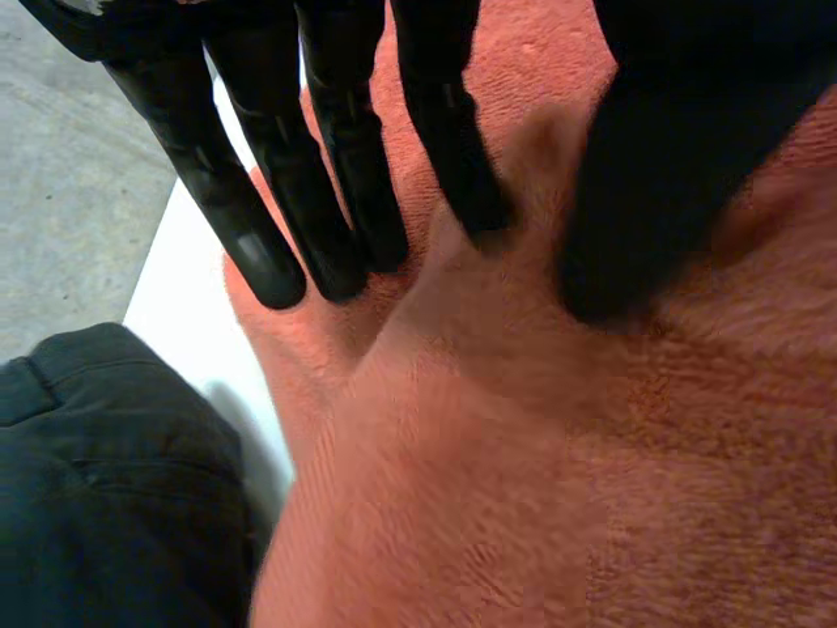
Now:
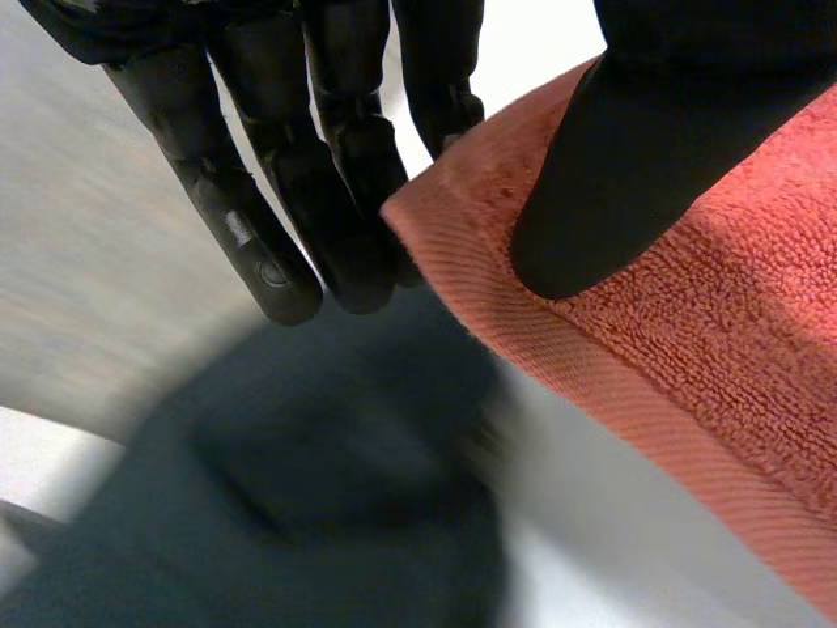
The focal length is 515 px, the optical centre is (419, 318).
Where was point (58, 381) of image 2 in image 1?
out of view
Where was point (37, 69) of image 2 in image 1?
out of view
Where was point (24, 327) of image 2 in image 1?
out of view
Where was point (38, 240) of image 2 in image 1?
out of view
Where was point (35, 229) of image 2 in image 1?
out of view
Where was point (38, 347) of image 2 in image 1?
out of view
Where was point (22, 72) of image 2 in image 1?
out of view
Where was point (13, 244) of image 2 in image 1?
out of view
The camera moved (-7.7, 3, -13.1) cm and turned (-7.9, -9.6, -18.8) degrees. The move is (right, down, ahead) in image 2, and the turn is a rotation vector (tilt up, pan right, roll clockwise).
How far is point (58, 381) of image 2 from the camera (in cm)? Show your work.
Match in image 1: out of view, so can't triangulate
Estimated depth ≈ 55.5 cm
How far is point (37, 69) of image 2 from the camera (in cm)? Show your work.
Match in image 1: out of view, so can't triangulate
Estimated depth ≈ 46.0 cm
